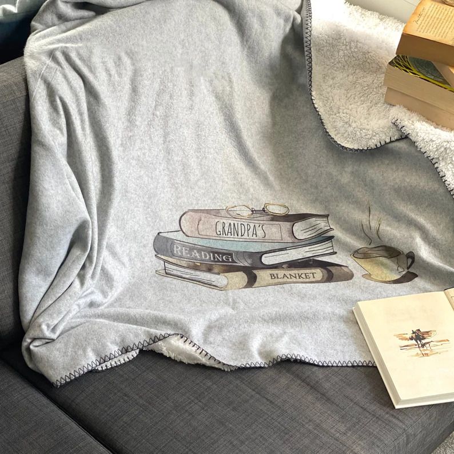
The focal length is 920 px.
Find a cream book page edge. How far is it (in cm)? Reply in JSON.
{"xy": [375, 355], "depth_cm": 166.9}
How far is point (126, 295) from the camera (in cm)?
175.6
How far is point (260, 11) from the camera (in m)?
1.960
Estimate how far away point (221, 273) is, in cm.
183.0
